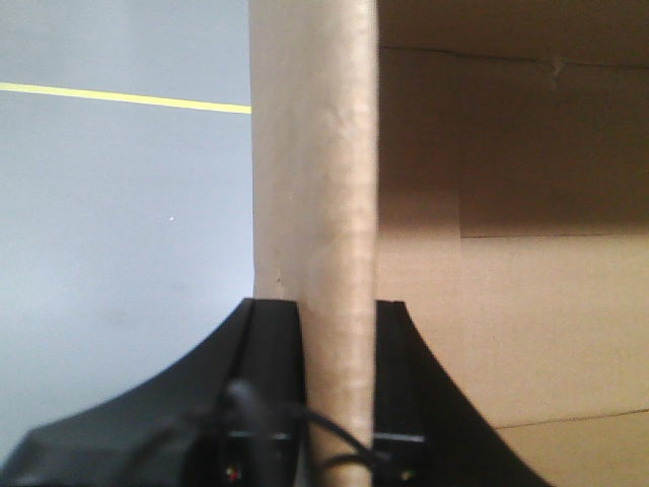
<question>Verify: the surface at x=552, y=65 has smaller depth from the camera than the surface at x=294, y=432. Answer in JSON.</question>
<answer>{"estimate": false}</answer>
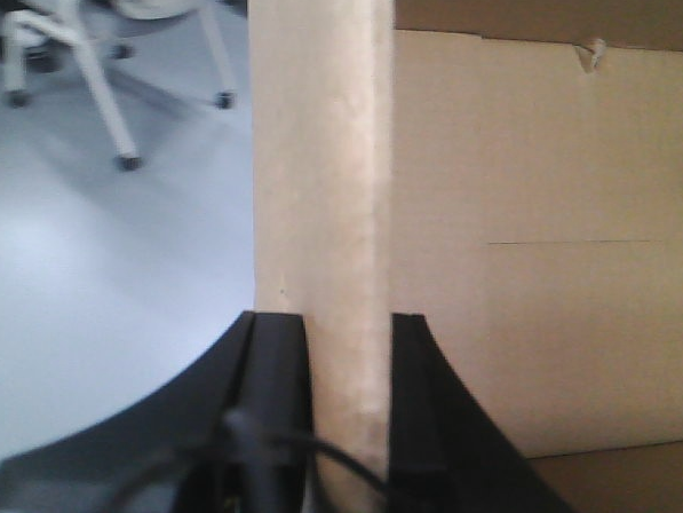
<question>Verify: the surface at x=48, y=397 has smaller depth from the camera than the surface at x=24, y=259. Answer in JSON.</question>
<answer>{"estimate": true}</answer>
